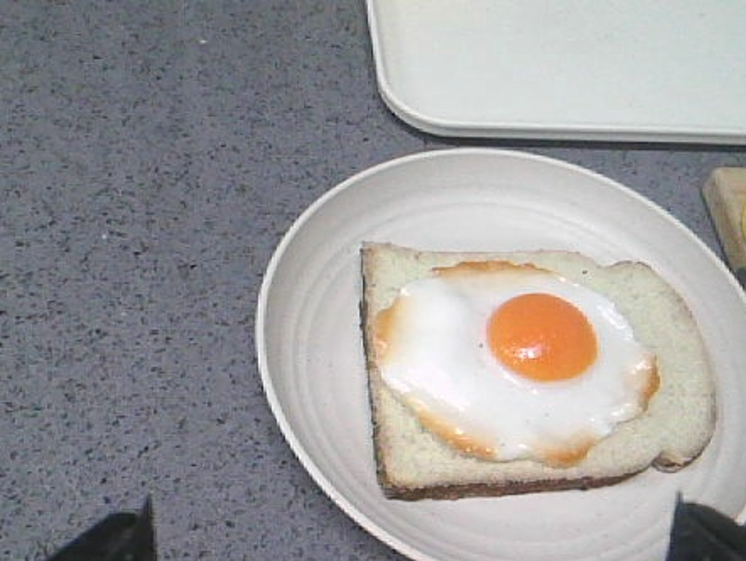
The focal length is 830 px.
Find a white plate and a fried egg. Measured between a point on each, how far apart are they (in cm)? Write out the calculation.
White plate: pixel (594, 541), depth: about 29.2 cm
Fried egg: pixel (518, 364), depth: about 30.2 cm
Offset across the image: about 6.7 cm
Depth offset = 30.2 - 29.2 = 1.0 cm
Total distance = sqrt(offset across the image^2 + depth offset^2) = sqrt(6.7^2 + 1.0^2) = 6.8 cm
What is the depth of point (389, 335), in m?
0.302
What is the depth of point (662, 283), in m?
0.343
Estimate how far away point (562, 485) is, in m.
0.295
